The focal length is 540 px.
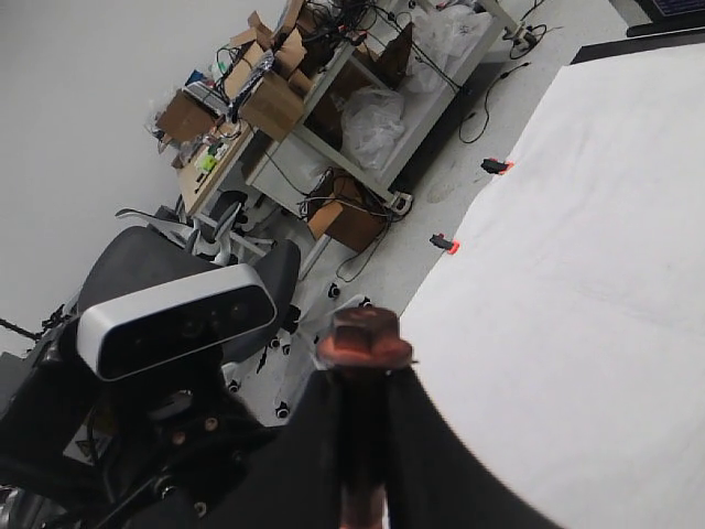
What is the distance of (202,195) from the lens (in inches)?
109.68

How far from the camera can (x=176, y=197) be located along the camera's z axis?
3.819 metres

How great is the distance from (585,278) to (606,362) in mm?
94

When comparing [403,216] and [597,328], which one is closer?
[597,328]

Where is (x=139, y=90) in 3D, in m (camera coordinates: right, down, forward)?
(-1.441, -0.991, 3.602)

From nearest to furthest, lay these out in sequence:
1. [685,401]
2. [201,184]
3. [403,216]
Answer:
1. [685,401]
2. [403,216]
3. [201,184]

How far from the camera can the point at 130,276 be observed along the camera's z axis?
2.331 metres

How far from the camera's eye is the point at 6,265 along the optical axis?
3.619 meters

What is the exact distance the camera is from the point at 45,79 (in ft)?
11.301

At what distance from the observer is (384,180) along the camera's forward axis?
2664mm

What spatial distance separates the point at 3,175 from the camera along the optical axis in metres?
3.498

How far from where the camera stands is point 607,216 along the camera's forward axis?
549mm

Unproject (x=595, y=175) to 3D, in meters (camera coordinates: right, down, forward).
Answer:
(0.258, -0.071, 0.594)

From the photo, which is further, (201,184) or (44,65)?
(44,65)

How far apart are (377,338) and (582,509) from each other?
15.35 inches

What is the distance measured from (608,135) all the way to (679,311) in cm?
24.9

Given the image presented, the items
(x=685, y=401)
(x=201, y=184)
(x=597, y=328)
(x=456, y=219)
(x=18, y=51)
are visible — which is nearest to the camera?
(x=685, y=401)

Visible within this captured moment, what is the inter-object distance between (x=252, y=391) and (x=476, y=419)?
245.4 centimetres

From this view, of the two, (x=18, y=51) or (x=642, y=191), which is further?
(x=18, y=51)

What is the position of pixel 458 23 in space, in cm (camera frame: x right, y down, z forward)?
(49.4, -106.4, 266.8)

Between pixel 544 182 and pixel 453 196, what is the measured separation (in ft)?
5.609

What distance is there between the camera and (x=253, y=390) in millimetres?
2834

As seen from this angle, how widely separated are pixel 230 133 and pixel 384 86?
915mm
